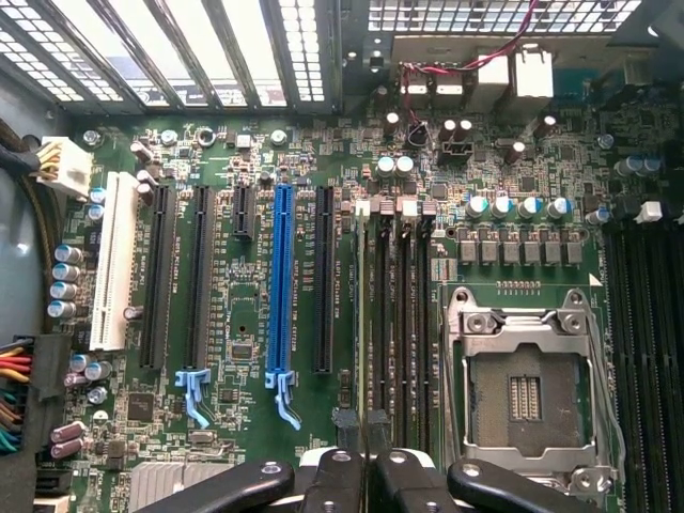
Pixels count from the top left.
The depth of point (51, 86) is 7.9 in.
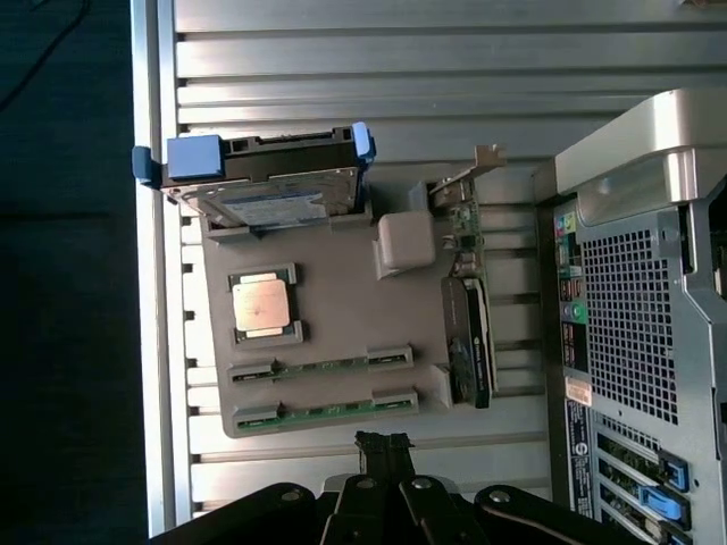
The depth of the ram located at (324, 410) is 14.1 in.
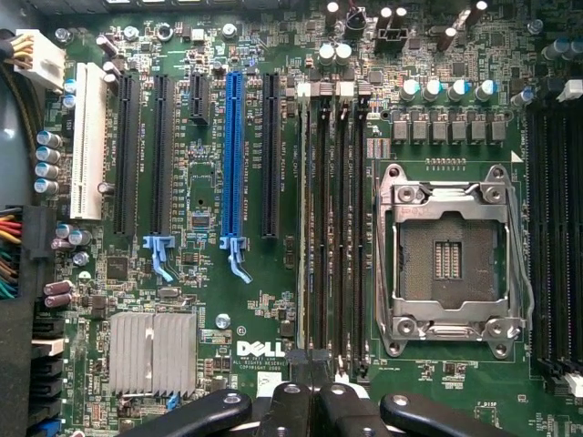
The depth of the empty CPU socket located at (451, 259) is 7.6 in.
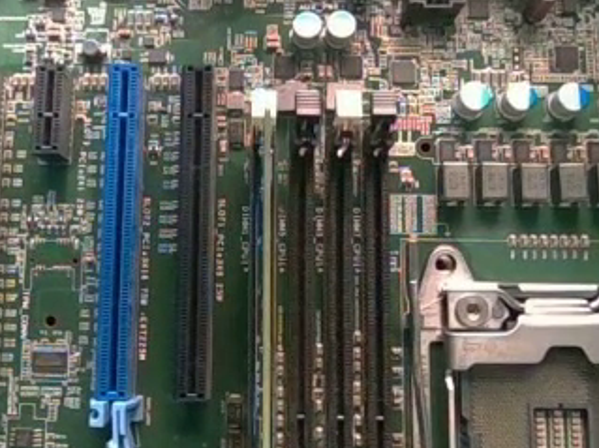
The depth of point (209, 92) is 7.9 in.
